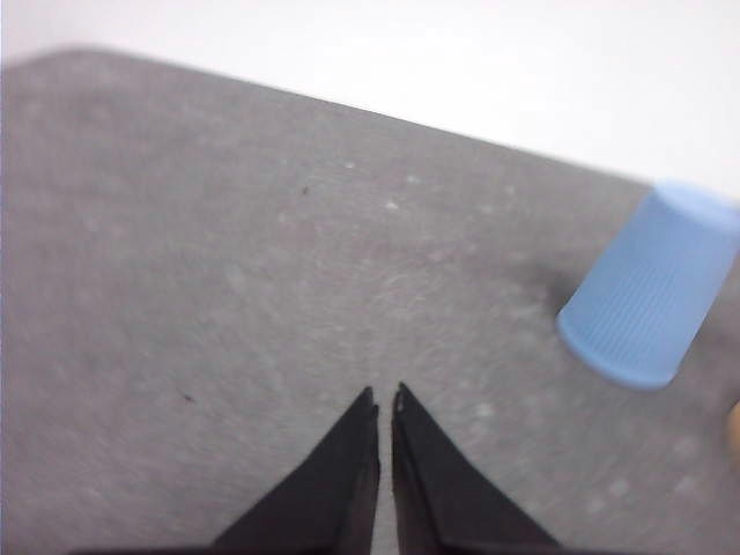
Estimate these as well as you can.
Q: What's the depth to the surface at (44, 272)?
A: It's roughly 0.300 m from the lens.
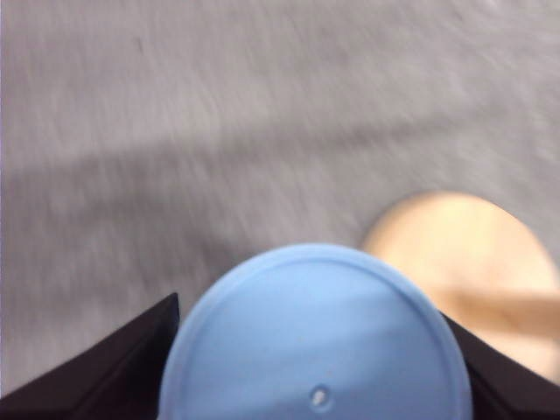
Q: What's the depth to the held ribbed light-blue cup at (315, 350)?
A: It's roughly 0.073 m from the lens.
